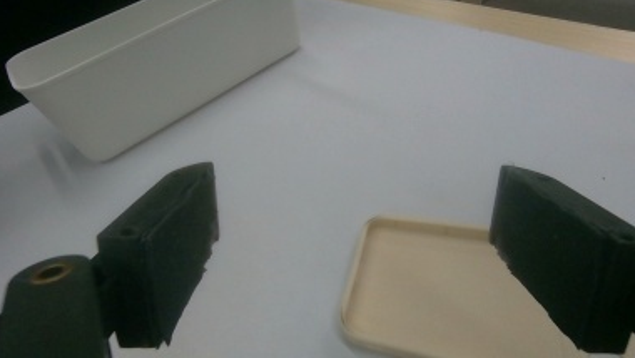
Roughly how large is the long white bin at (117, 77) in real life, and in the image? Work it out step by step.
Real span ≈ 25.9 cm
Edges: (44, 113), (293, 6)
Apparent span = √((293 − 44)² + (113 − 6)²) = 271 px
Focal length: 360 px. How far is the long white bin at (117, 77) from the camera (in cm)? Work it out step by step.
Depth = focal length × real span / apparent span = 360 × 25.9 / 271 = 34.4 cm
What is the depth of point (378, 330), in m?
0.20
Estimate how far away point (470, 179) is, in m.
0.26
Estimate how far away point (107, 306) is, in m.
0.06
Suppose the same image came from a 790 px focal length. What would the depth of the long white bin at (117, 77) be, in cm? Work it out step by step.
Depth = focal length × real span / apparent span = 790 × 25.9 / 271 = 75.5 cm
